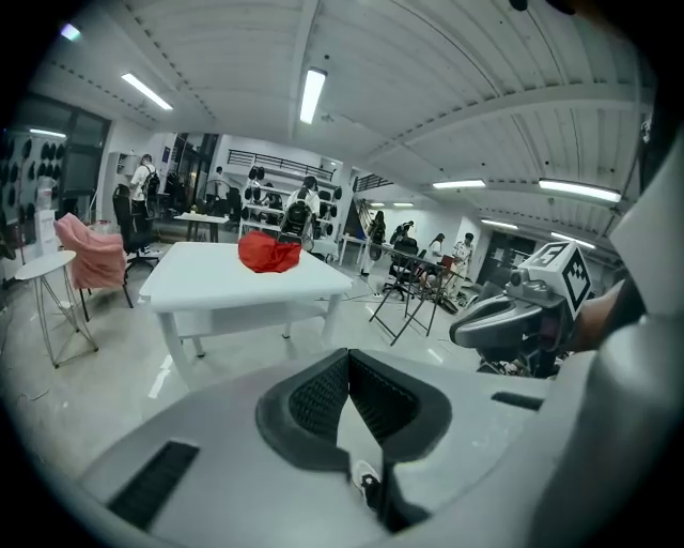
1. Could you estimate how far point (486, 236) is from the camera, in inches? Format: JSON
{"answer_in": 190.6}
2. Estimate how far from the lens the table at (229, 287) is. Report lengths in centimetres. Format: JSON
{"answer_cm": 43.4}
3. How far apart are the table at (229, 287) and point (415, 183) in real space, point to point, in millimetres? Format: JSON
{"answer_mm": 5315}
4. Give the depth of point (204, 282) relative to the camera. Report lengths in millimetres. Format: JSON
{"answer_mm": 411}
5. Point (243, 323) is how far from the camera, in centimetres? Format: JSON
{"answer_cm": 56.8}
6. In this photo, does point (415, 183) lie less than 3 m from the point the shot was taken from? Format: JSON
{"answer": false}
